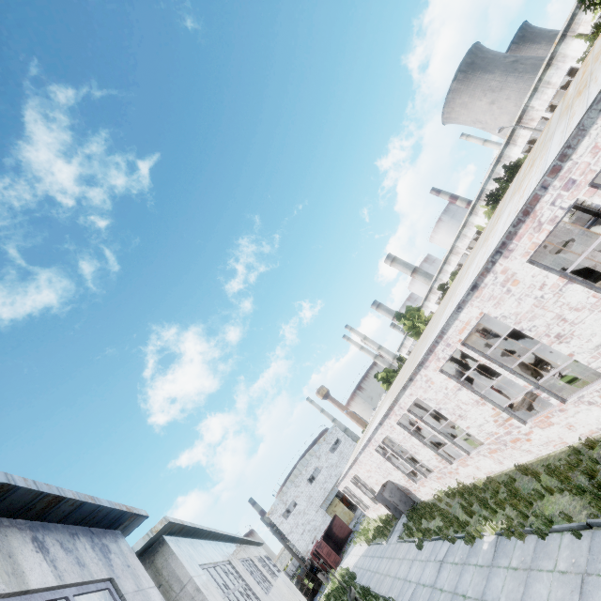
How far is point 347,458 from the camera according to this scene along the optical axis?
5453cm

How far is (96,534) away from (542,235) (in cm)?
1063

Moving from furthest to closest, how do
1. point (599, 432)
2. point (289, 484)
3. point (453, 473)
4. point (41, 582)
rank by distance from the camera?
point (289, 484) → point (453, 473) → point (599, 432) → point (41, 582)

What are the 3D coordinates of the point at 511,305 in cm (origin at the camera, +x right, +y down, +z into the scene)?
(571, 14, 813)

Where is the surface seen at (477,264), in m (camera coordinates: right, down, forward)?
(5.35, -1.09, 9.09)

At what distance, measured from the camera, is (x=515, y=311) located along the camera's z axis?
321 inches

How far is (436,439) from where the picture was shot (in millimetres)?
28203

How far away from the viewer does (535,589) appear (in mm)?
7430

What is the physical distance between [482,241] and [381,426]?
39.1 feet

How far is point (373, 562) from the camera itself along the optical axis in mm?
22641

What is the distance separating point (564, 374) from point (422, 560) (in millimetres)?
11875

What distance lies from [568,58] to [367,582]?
46.0 m

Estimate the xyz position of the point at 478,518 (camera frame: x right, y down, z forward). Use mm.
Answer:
(6644, 8151, 11219)

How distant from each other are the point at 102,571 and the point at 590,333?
35.7ft

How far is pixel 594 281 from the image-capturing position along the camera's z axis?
15.8 meters

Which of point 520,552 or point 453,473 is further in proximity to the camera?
point 453,473

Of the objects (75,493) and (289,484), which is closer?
(75,493)

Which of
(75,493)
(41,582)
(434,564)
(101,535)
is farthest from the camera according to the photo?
(434,564)

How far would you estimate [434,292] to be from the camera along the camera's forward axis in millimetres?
51875

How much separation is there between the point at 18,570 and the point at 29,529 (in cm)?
80

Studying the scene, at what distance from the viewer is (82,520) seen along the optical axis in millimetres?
4969

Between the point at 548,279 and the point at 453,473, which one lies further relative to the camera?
the point at 453,473

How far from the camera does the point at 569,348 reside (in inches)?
307
